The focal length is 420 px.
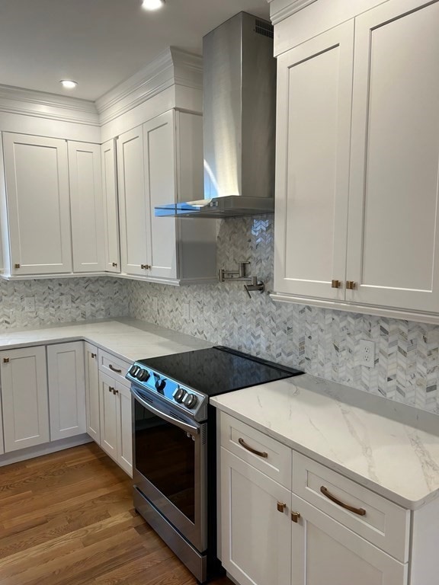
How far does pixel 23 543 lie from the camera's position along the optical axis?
7.56 feet

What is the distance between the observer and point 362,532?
49.7 inches

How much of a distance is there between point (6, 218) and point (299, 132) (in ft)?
8.02

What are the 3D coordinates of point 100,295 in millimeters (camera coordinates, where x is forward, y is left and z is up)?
(4023, 1134, -33)

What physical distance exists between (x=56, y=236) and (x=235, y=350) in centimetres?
177

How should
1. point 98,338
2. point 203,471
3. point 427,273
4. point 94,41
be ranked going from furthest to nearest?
point 98,338 > point 94,41 > point 203,471 > point 427,273

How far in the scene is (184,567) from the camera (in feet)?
6.95

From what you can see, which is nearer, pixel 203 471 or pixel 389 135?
pixel 389 135

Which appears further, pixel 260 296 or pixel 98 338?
pixel 98 338

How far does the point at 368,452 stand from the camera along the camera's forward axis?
1.38 m

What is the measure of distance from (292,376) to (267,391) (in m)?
0.27

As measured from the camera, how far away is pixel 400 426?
5.15 ft

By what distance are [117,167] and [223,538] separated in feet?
8.65

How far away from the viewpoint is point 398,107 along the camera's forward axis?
1.38 m

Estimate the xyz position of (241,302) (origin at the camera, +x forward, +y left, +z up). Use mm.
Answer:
(2650, -137, -60)

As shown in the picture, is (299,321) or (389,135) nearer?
(389,135)

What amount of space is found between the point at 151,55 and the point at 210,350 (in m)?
1.84

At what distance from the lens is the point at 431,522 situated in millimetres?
1215

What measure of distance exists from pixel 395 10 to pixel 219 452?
181 cm

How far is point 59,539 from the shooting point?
2.33 meters

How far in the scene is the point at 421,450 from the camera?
1.39m

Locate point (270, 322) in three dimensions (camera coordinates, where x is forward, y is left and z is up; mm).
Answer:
(2428, -293, -174)

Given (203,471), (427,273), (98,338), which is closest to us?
(427,273)
